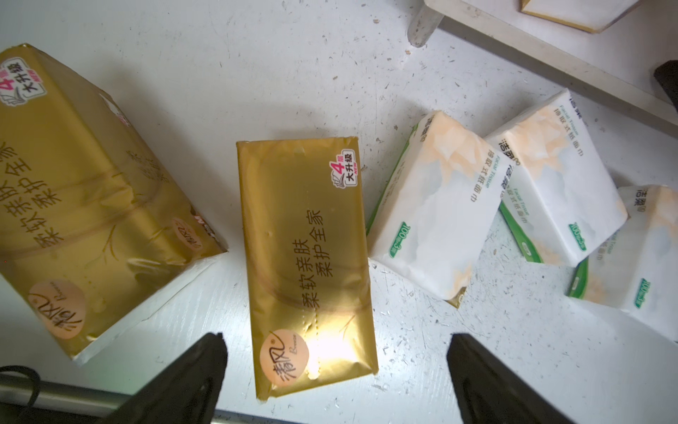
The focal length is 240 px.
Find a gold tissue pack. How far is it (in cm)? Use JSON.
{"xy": [314, 346], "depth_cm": 14.9}
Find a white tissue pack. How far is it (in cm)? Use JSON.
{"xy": [432, 218], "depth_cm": 18.9}
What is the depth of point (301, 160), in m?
0.16
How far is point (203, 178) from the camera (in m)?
0.21
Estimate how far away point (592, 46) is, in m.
0.22
